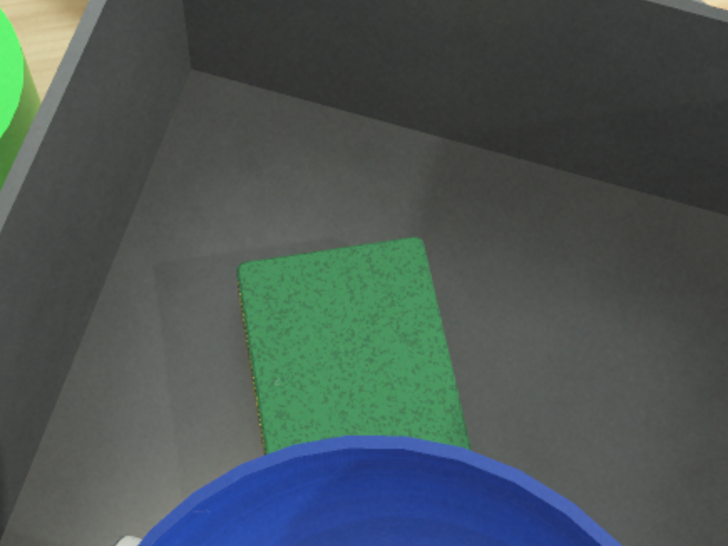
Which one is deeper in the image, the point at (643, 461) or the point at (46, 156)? point at (643, 461)
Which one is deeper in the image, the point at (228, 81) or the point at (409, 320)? point at (228, 81)
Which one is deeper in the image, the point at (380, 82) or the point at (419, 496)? point at (380, 82)
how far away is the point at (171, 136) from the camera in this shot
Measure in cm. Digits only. 46.7
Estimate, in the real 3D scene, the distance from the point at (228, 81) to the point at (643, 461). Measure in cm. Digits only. 22.5
